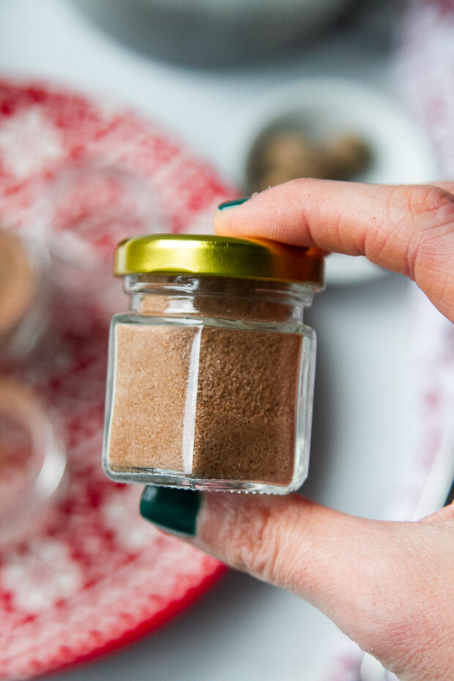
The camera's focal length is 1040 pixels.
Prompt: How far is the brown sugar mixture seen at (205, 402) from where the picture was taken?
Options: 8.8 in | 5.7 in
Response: 8.8 in

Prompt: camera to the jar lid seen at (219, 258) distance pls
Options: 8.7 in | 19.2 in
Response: 8.7 in

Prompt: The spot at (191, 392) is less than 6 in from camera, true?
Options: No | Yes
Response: No

